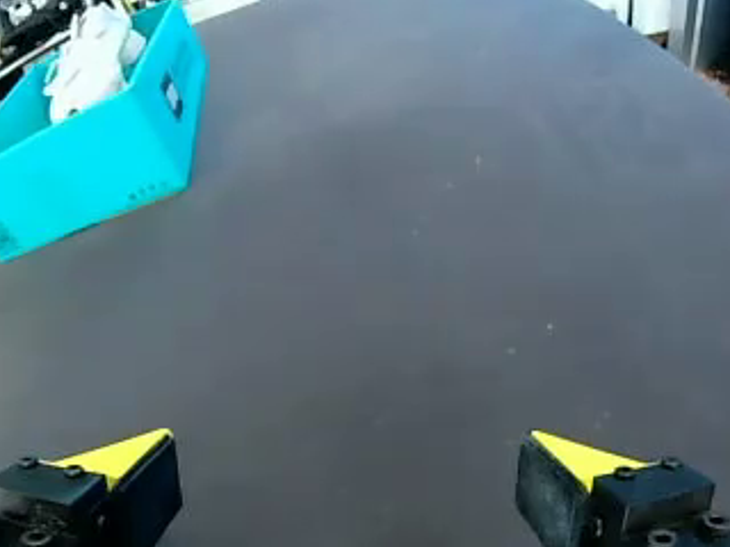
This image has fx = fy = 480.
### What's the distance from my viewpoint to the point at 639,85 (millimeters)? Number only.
474

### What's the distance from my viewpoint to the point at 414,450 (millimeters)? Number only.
285

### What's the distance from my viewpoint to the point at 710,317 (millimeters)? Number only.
288

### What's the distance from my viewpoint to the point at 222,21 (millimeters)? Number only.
892

